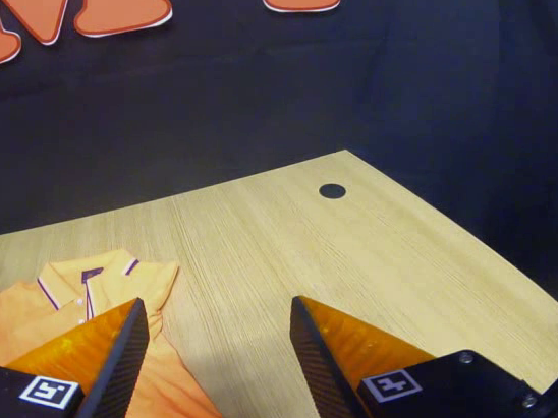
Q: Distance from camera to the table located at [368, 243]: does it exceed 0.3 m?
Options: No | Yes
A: Yes
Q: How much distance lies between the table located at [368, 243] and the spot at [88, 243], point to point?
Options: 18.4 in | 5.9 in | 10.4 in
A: 18.4 in
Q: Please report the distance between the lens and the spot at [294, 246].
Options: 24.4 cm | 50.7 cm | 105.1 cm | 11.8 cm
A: 50.7 cm
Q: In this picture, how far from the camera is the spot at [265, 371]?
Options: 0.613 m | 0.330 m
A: 0.330 m
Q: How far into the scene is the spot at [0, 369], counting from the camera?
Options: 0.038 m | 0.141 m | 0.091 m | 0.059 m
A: 0.059 m
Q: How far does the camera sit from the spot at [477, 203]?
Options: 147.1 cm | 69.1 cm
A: 69.1 cm
